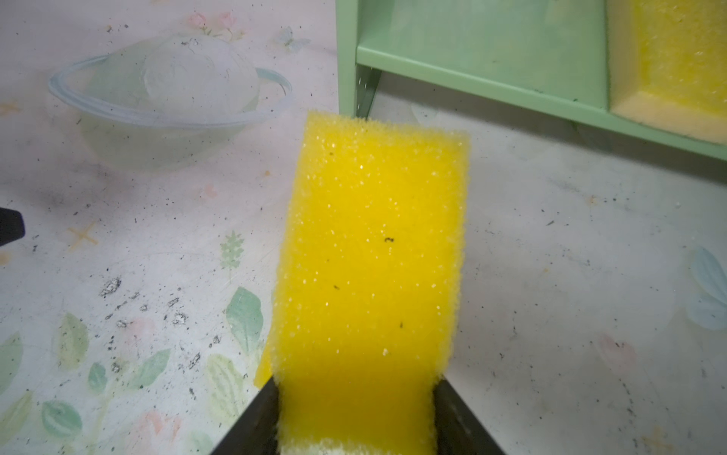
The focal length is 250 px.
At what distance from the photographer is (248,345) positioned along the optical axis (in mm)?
219

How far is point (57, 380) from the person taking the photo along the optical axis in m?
0.204

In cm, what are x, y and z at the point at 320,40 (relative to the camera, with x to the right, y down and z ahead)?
(-4.7, -24.7, 33.6)

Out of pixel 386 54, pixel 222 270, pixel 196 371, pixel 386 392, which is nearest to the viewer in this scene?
pixel 386 392

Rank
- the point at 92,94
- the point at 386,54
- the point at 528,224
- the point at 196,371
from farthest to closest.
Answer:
the point at 92,94
the point at 528,224
the point at 196,371
the point at 386,54

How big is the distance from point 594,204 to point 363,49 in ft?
0.965

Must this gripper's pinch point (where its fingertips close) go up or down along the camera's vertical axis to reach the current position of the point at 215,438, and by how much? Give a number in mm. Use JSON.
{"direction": "down", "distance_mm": 93}

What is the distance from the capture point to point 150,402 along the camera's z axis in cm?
20.3

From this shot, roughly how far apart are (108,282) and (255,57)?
284mm

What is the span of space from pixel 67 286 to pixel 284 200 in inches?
7.93

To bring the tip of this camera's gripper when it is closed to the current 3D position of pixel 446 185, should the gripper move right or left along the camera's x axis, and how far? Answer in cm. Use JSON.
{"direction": "right", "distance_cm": 3.5}

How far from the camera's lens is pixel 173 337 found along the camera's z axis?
0.218 metres

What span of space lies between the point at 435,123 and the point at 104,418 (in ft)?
1.322

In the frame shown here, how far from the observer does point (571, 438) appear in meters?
0.210

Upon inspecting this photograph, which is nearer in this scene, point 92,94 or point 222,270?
point 222,270

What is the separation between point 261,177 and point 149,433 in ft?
0.729

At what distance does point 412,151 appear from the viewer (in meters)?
0.098

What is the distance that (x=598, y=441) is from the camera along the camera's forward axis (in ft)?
0.689

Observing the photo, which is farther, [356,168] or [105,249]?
[105,249]

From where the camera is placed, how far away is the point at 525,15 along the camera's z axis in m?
0.173

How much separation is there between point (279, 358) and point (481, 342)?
204mm

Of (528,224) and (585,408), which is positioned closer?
(585,408)

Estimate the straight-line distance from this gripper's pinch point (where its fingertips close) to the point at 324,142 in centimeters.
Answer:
8.9

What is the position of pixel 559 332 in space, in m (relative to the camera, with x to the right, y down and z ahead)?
(0.188, 0.079, 0.235)

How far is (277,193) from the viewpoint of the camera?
0.867 ft

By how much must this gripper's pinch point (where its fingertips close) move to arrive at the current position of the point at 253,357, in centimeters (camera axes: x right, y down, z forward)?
(-8.6, 4.2, 12.2)

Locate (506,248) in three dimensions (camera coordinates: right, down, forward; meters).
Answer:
(0.152, 0.008, 0.258)
